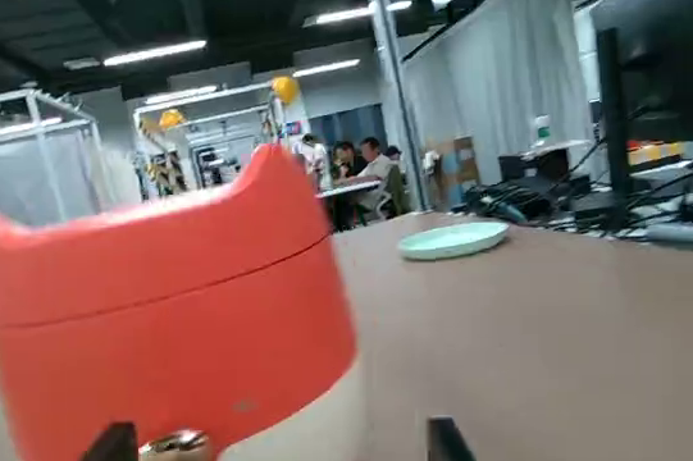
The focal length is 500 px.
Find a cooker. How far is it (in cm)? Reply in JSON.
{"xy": [178, 363], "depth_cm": 18.5}
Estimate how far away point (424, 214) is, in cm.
133.6
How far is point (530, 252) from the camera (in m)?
0.710
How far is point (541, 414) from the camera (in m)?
0.311
